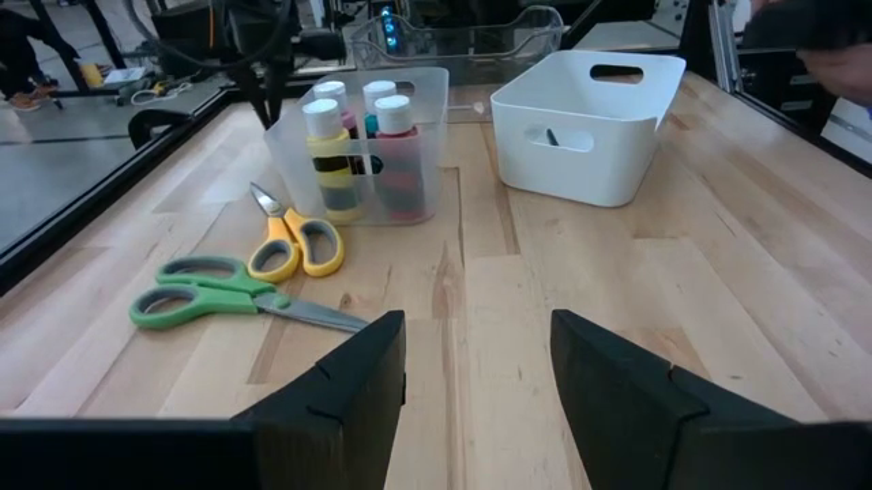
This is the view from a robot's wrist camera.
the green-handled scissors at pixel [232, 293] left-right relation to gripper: Left
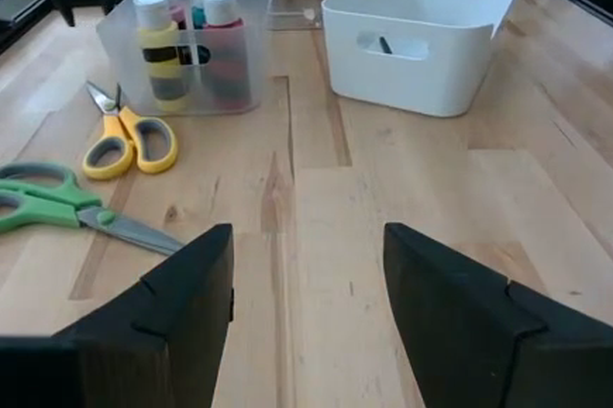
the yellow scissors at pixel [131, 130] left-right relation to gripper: Left
